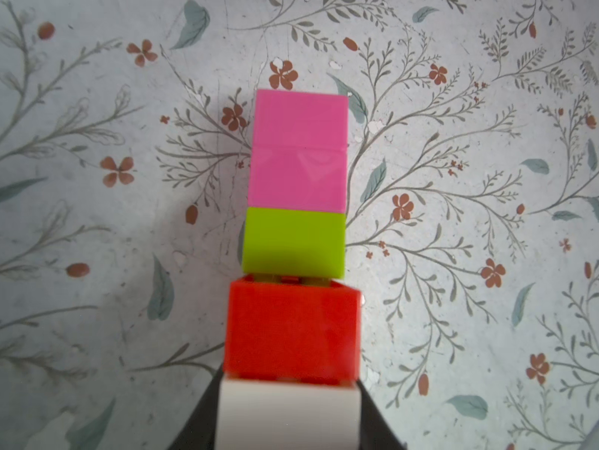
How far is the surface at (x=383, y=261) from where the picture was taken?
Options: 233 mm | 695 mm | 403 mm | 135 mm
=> 135 mm
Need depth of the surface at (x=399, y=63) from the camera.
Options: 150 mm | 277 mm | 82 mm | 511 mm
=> 150 mm
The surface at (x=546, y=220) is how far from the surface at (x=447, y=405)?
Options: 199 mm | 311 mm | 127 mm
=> 127 mm
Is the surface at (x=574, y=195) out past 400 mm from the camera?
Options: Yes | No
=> No
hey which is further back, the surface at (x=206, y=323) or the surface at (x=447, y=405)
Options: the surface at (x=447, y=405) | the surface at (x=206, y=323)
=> the surface at (x=447, y=405)
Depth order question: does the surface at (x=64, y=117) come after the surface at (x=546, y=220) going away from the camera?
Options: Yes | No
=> No
